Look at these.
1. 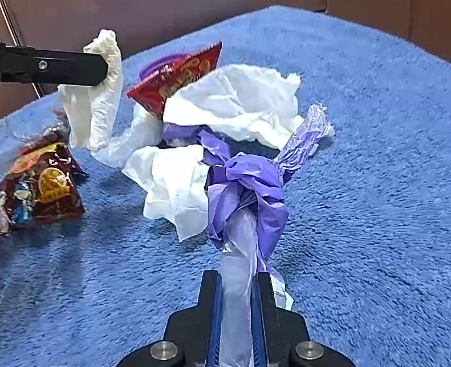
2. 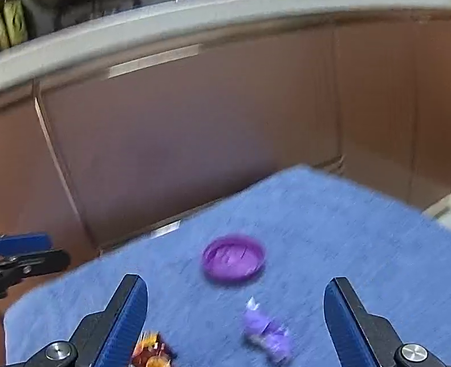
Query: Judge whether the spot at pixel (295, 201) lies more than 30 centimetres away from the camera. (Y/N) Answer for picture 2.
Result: Y
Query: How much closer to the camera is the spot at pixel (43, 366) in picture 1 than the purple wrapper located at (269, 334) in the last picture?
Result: 16.9 centimetres
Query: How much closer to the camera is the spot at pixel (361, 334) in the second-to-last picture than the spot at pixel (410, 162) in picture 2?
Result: 77.3 centimetres
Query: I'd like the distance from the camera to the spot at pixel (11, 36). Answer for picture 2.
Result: 74.3 centimetres
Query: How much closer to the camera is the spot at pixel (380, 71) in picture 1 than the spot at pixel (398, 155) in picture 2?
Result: 54.8 centimetres
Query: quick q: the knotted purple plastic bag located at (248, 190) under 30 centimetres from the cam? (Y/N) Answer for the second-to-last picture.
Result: Y
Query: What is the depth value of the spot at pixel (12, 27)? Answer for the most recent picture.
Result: 74.0 centimetres
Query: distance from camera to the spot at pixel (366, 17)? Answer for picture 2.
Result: 67.5 centimetres
